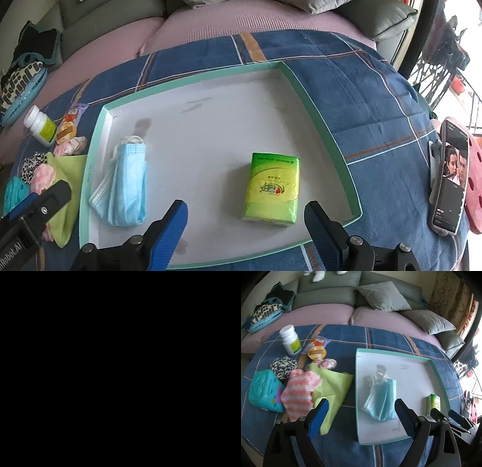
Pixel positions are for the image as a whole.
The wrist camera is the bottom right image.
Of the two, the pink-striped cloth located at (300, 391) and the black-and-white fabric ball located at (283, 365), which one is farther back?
black-and-white fabric ball
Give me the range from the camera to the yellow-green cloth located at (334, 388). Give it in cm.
18.5
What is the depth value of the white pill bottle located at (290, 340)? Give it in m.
0.204
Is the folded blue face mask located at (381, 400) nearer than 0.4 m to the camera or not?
Yes
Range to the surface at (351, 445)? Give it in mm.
139
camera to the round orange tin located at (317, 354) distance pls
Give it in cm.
23.0
